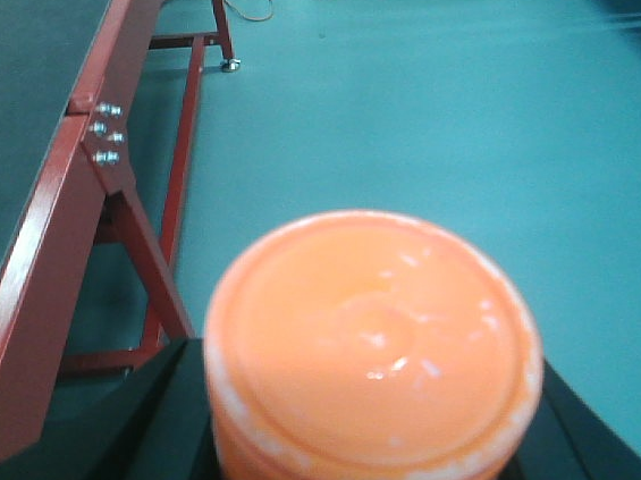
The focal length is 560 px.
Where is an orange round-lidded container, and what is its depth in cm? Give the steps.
Location: (372, 345)
Edges: (204, 360), (542, 360)
Size in pixels = 542 - 204 = 338 px
True size: about 5.1 cm
Distance from the camera = focal length * true size / size in pixels = 560 * 5.1 / 338 = 8.4 cm
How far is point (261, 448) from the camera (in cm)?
7.6
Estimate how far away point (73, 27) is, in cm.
88.4
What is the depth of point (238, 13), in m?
2.508
